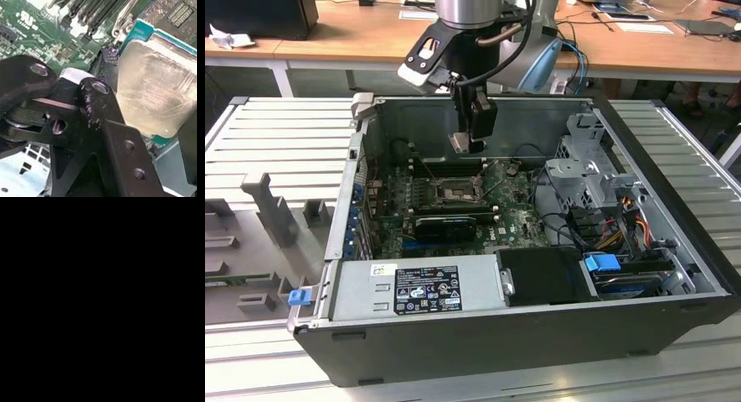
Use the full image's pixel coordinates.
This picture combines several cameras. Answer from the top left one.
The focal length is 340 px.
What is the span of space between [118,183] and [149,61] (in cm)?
7.6

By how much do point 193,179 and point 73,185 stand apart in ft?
0.18

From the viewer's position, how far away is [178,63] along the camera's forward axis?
13.7 cm

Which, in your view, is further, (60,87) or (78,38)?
(78,38)

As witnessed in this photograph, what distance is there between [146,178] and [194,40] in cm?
22.6

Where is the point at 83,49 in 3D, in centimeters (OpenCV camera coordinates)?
(-1.3, -4.3, 30.0)

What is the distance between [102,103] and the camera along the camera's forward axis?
10.6cm

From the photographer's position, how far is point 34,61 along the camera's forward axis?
110 mm

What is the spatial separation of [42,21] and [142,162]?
22.8 cm

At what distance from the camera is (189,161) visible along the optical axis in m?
0.14

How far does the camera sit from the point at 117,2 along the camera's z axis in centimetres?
27.2

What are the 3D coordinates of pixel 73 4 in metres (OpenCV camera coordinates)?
(-0.020, -0.074, 0.273)

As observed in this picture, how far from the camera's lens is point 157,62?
0.14 meters

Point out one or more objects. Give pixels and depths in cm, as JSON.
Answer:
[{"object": "cpu", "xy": [162, 84], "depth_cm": 14.3}]

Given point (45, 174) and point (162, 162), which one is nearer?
point (45, 174)

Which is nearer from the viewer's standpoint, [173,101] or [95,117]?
[95,117]

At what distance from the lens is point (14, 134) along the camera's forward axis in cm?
10.2

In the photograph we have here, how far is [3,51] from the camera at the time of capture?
30.9 cm
